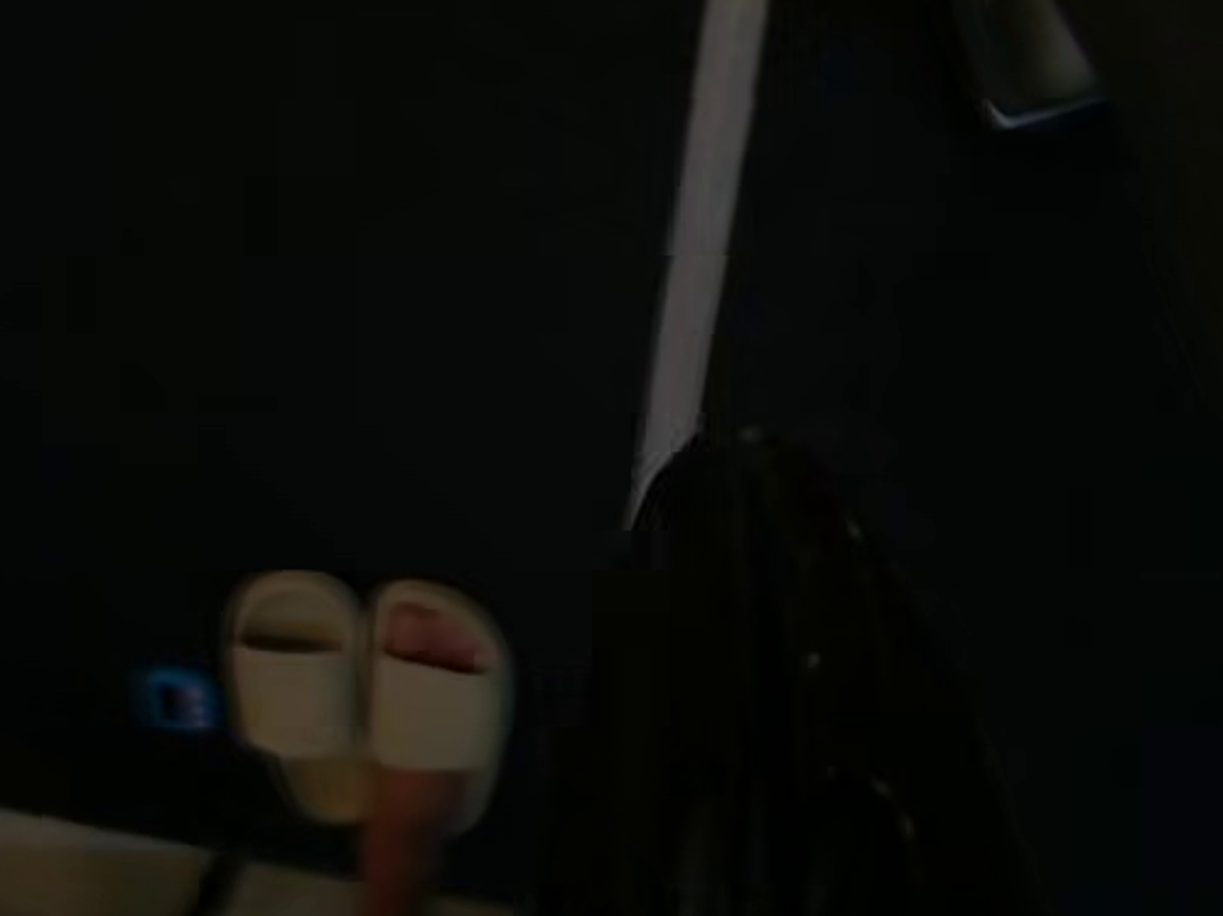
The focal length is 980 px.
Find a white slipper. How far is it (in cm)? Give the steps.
Position in the image: (291, 617)
Opposite edges: (233, 699), (358, 694)
Apparent size = sqrt((358 - 233)**2 + (699 - 694)**2) = 125 px
Real size ~ 9.5 cm
Depth = focal length * real size / apparent size = 980 * 9.5 / 125 = 74.5 cm
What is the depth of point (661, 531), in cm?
8.0
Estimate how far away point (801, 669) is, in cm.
6.9
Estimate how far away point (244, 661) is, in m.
0.69
